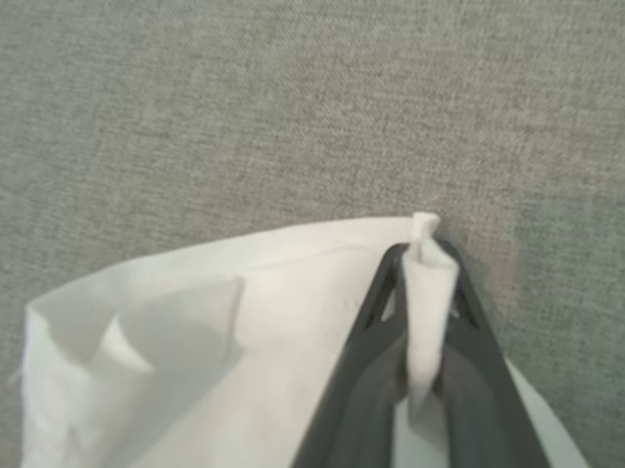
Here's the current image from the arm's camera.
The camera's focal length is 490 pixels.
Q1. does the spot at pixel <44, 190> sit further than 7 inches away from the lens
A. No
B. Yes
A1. A

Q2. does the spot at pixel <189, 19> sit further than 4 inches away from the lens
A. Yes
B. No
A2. A

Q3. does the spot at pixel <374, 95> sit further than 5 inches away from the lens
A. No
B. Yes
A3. A

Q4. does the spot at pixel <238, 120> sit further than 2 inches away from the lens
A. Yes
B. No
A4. A

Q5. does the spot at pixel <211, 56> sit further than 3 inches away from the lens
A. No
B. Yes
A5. B

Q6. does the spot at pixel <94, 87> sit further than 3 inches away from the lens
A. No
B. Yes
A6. B

